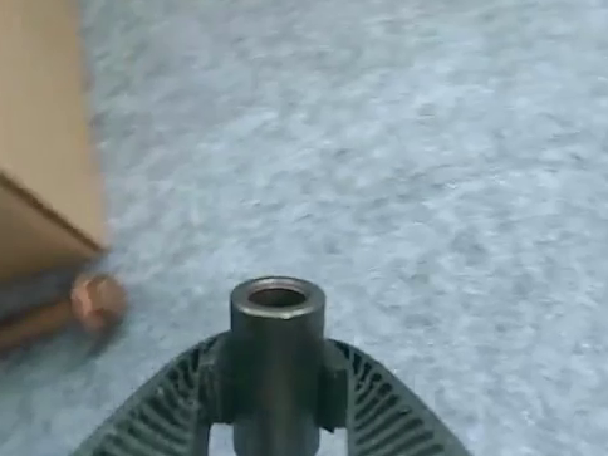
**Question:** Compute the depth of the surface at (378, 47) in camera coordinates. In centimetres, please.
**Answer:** 21.5 cm

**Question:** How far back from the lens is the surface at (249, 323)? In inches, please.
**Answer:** 4.3 in

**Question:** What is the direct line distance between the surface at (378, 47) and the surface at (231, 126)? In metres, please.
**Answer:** 0.063 m

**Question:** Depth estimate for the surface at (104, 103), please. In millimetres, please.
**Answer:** 225 mm

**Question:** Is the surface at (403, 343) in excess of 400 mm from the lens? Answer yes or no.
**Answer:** no

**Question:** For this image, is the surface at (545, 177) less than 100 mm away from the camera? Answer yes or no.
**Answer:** no

